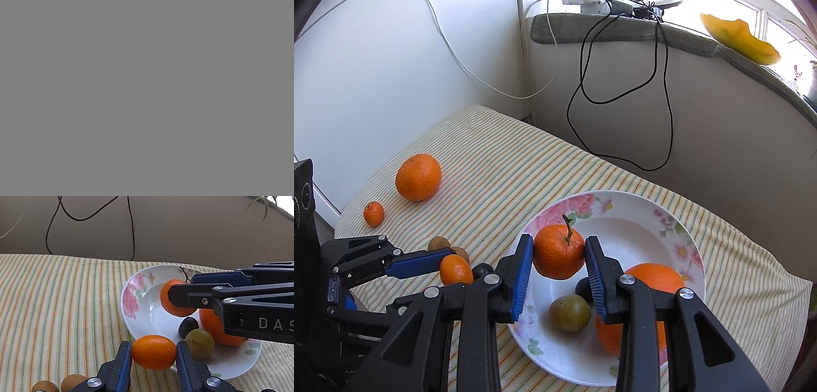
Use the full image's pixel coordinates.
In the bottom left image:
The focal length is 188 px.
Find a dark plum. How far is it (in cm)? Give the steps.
Position in the image: (188, 326)
Opposite edges: (178, 333), (195, 320)
Size in the image = √((195 − 178)² + (333 − 320)²) = 21 px
True size ≈ 2.4 cm
Distance = focal length × true size / size in the image = 188 × 2.4 / 21 = 21.5 cm
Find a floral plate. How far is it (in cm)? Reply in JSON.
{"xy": [139, 315], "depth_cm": 19.8}
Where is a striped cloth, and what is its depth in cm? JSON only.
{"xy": [35, 303], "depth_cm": 19.5}
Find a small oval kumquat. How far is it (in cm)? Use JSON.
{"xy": [154, 352], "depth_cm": 11.0}
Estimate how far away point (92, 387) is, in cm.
7.4
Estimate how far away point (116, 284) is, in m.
0.26
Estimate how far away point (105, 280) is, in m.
0.26
